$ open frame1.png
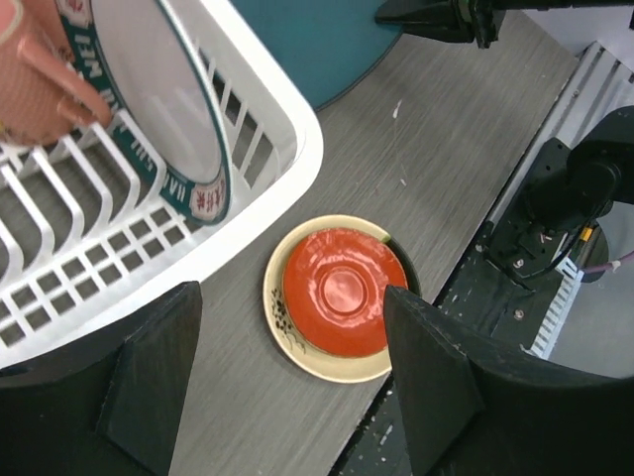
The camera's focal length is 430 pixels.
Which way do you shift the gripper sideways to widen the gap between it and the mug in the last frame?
Right.

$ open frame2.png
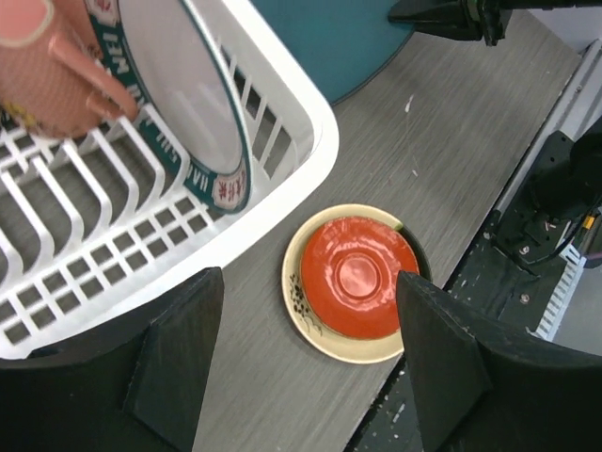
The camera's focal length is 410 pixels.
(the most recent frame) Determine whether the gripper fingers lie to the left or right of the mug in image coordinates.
Right.

